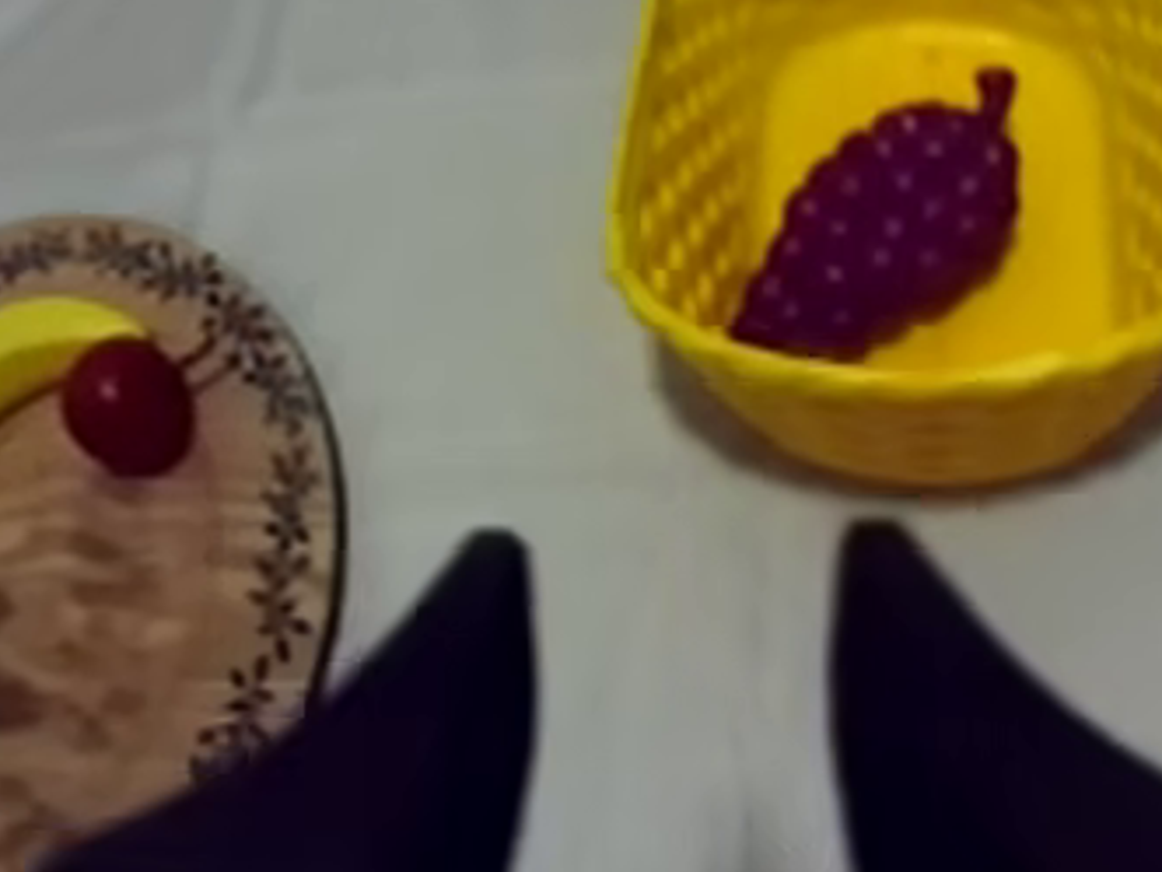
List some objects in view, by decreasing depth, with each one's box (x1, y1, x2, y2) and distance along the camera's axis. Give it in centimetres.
red toy cherry: [60, 336, 196, 476]; 44.3 cm
purple toy grapes: [728, 67, 1018, 361]; 43.8 cm

